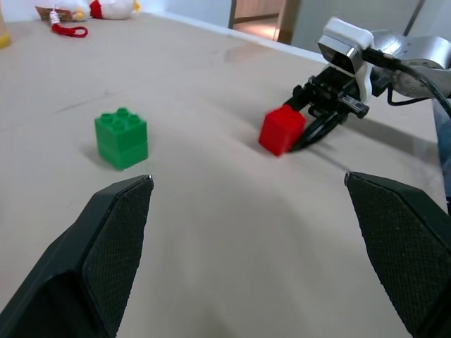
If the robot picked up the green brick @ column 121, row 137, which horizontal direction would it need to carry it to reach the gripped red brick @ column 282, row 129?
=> right
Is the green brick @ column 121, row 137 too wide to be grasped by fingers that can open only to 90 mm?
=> no
